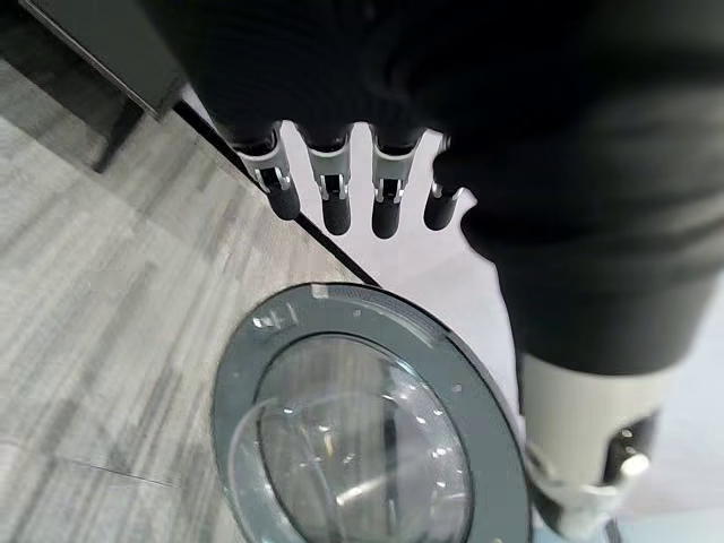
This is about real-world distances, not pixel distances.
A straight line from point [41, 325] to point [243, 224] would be 56.4 cm long.
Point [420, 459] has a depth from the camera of 38.2 cm.
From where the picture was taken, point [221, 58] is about 6.4 cm away.
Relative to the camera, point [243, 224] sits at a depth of 105.7 cm.
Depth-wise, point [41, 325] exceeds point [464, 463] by 22.6 cm.
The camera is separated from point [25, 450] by 51.2 cm.
